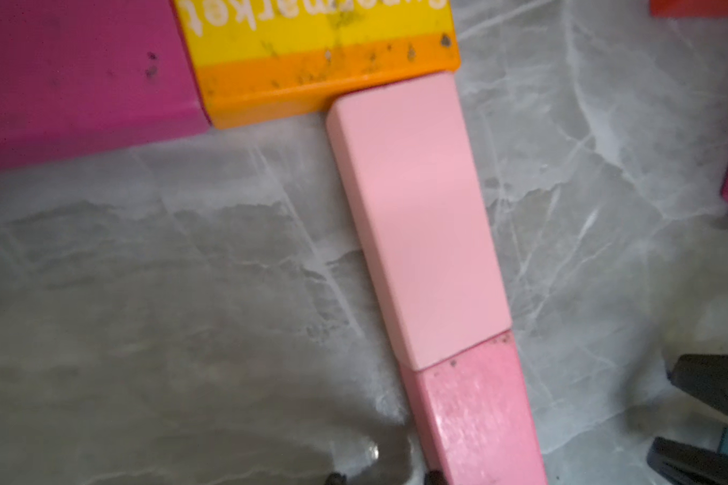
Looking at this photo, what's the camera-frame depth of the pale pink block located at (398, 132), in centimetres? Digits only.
8.0

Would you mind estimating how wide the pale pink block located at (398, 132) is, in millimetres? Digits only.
31

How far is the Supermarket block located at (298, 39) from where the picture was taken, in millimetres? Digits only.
73

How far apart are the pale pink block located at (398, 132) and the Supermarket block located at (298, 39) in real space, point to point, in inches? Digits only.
1.0

